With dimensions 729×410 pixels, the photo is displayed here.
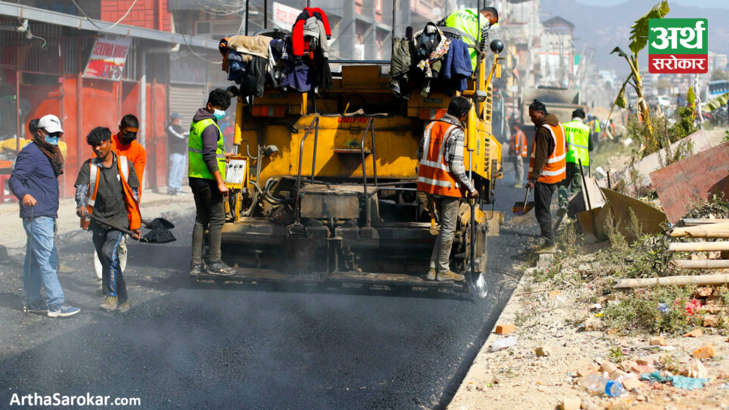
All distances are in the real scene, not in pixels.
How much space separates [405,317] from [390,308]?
304 millimetres

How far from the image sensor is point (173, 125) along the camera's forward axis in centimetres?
1666

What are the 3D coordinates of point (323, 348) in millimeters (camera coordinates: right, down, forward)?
(-282, 996, 5088)

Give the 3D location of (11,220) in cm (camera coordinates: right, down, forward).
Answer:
(-529, 23, 1098)

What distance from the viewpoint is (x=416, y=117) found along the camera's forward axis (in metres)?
7.05

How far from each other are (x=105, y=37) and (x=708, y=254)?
1249 centimetres

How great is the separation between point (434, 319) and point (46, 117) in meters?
3.51

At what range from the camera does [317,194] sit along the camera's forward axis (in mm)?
6389

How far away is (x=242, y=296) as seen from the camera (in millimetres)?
6586

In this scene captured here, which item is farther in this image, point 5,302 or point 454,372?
point 5,302

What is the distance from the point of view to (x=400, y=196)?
23.8 ft

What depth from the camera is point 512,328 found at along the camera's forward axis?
5.40 meters

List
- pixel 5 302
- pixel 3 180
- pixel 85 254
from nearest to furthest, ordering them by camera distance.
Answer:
1. pixel 5 302
2. pixel 85 254
3. pixel 3 180

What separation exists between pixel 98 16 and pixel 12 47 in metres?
7.65

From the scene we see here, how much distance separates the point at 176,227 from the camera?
1126 cm

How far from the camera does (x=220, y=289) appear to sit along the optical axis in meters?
6.78

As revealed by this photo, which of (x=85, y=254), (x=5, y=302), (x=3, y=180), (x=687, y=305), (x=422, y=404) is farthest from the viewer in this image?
(x=3, y=180)

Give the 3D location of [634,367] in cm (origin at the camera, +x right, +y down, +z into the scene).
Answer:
(146, 88, 394)

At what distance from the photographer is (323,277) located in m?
6.33

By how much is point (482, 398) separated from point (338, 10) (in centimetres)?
2516

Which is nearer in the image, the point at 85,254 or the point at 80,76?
the point at 85,254

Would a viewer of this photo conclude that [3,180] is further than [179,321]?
Yes

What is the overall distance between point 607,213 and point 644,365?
4.10 metres
